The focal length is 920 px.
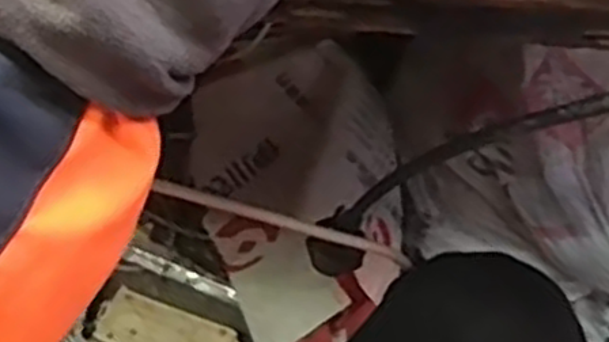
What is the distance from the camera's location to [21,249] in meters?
0.204

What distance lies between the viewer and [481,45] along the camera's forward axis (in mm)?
813

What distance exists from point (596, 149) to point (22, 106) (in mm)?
652

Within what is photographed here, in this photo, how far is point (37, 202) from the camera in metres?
0.205

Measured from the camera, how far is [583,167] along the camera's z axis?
78.0 cm

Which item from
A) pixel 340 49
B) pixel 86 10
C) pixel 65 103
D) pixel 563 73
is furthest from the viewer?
pixel 340 49

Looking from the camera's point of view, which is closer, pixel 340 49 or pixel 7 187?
pixel 7 187

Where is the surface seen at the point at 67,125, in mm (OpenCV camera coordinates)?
(-54, -10, 207)

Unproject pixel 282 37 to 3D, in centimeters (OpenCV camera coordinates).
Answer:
(-2.4, -14.5, 99.2)

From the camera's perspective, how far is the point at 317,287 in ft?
3.307

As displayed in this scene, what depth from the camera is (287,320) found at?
1011 millimetres

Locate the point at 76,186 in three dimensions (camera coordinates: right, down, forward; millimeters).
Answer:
(-53, 4, 213)

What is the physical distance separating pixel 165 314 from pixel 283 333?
13.1cm

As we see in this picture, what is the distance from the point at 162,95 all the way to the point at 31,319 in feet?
0.203

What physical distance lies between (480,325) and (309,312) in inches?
18.46

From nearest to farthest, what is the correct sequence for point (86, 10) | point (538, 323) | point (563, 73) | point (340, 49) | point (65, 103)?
point (86, 10)
point (65, 103)
point (538, 323)
point (563, 73)
point (340, 49)

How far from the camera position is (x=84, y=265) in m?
0.225

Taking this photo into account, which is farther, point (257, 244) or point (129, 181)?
point (257, 244)

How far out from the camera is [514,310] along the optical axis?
0.547 metres

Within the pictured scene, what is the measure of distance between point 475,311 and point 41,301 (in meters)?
0.377

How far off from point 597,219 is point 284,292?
36.9 centimetres

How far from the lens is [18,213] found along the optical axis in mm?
200

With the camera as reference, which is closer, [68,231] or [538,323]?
[68,231]
